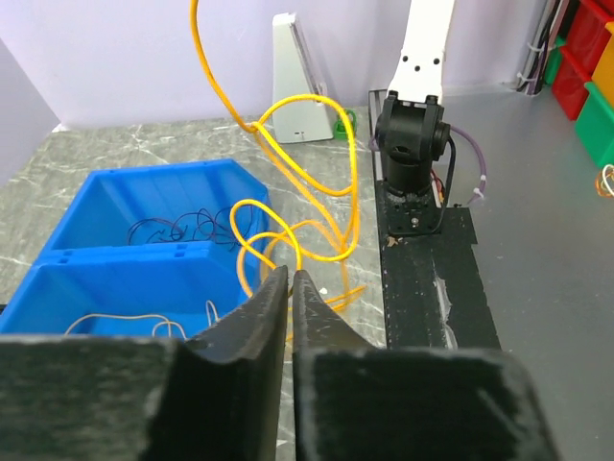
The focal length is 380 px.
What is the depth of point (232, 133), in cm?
73.6
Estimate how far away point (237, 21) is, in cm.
67.5
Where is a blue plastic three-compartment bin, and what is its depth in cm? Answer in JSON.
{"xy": [97, 266], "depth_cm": 40.6}
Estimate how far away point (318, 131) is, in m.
0.665
